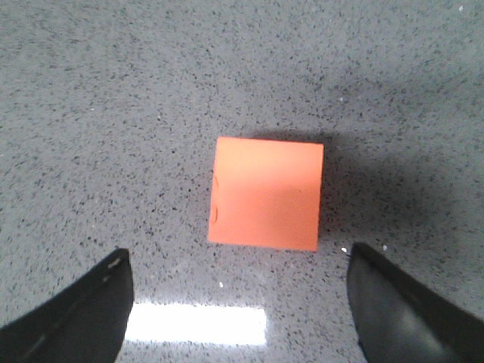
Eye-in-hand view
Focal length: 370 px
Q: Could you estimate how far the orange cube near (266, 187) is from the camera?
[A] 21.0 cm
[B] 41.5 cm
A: A
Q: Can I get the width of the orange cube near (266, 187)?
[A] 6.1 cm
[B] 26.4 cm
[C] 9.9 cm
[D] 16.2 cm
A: A
